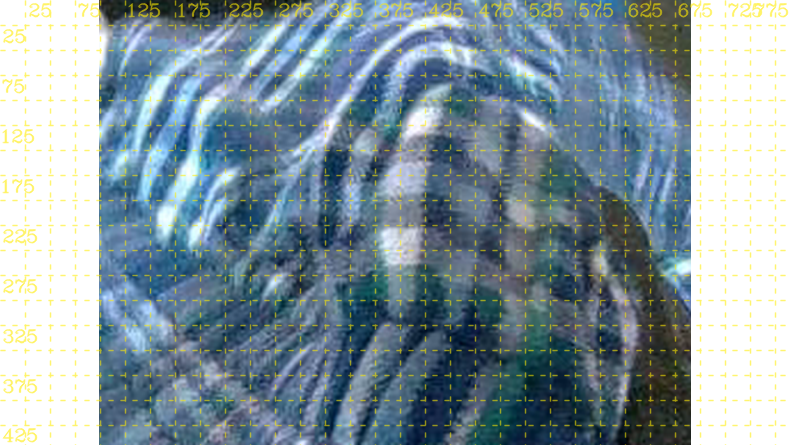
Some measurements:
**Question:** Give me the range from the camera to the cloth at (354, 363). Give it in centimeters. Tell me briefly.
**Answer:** Approximately 6.5 centimeters.

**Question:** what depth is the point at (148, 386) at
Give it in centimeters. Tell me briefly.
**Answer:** 10.0 centimeters, roughly.

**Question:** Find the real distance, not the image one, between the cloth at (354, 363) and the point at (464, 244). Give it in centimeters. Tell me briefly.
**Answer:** Estimated: 1.1 centimeters.

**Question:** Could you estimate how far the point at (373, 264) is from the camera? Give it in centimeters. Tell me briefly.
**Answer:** Roughly 6.6 centimeters from the viewpoint.

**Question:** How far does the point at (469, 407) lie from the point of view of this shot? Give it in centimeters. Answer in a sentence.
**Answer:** That's 6.0 centimeters.

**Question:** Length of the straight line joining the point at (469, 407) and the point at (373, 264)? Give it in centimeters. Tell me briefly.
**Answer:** Looks like 1.2 centimeters.

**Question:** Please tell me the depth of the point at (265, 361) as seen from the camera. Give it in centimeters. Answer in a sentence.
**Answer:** The depth is 9.3 centimeters.

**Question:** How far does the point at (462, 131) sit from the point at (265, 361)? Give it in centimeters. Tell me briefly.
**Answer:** approx 3.4 centimeters

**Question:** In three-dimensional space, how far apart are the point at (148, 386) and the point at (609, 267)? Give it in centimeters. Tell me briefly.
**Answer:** Around 5.4 centimeters.

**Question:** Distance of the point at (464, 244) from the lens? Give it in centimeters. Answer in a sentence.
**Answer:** I'd estimate 6.7 centimeters.

